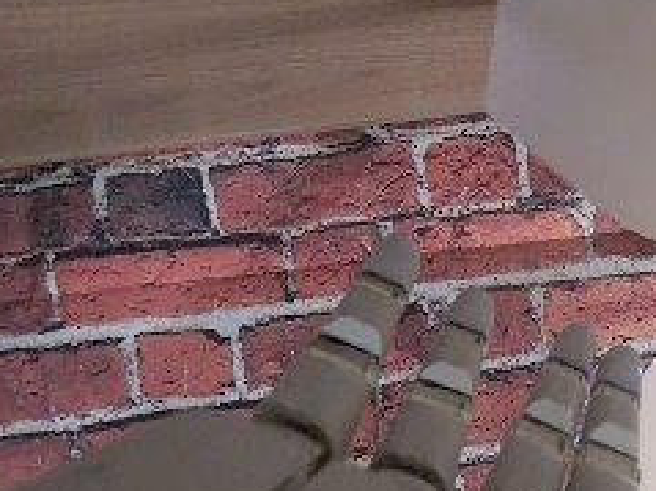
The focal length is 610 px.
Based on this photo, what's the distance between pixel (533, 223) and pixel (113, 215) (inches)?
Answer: about 14.8 inches
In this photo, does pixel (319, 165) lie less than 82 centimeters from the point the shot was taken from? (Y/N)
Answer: Y
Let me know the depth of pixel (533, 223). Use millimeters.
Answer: about 543 millimeters
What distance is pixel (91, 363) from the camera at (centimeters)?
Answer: about 65.3 centimeters
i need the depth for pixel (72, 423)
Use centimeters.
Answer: about 65.1 centimeters
